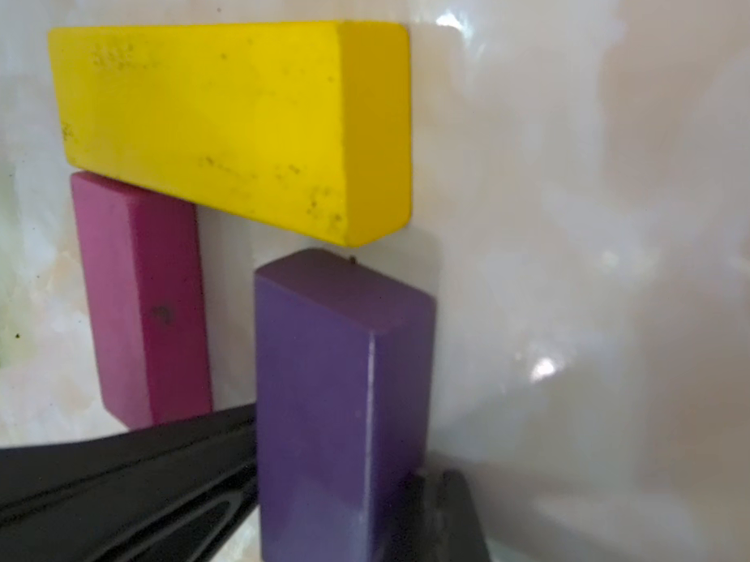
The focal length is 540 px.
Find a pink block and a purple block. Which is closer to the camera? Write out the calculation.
Pink block: pixel (135, 226), depth ~ 11.6 cm
Purple block: pixel (346, 328), depth ~ 8.0 cm
Depths: 8.0 < 11.6
Closer to the camera: purple block
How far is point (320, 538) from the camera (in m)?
0.091
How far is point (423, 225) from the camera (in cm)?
9.1
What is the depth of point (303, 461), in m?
0.090
